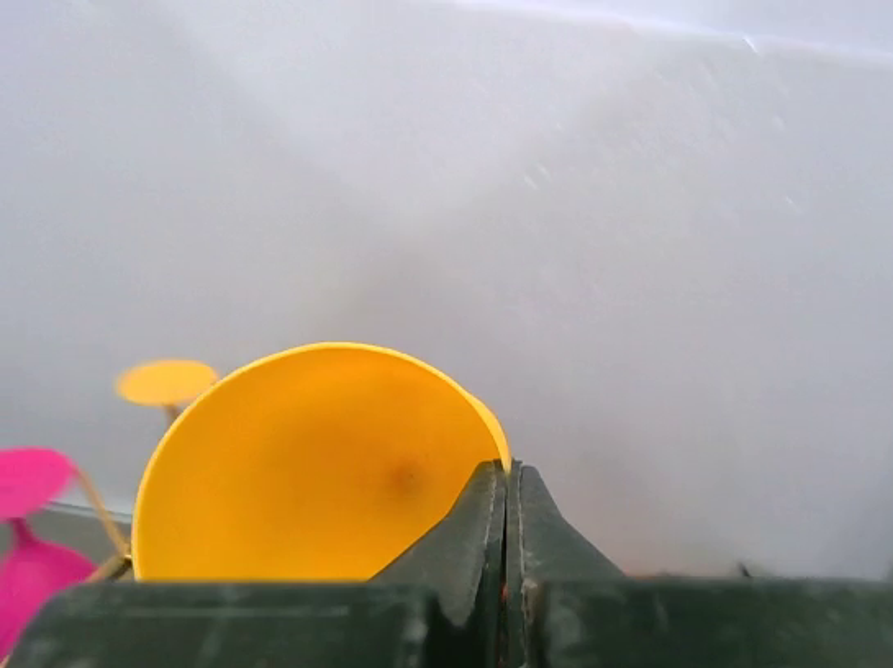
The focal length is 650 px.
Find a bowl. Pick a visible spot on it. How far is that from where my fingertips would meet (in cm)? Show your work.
Where the fingertips would meet: pixel (506, 477), depth ≈ 14.9 cm
Bowl: pixel (312, 467), depth ≈ 16.6 cm
Forward = object depth − fingertip depth = 16.6 − 14.9 = 1.7 cm
Right of the fingertips ≈ -5.0 cm
Down from the fingertips ≈ -0.1 cm
Total distance = √(forward² + right² + down²) = √(1.7² + (-5.0)² + (-0.1)²) = 5.3 cm
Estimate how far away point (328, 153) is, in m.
0.548
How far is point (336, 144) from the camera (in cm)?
54.4
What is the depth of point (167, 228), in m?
0.601
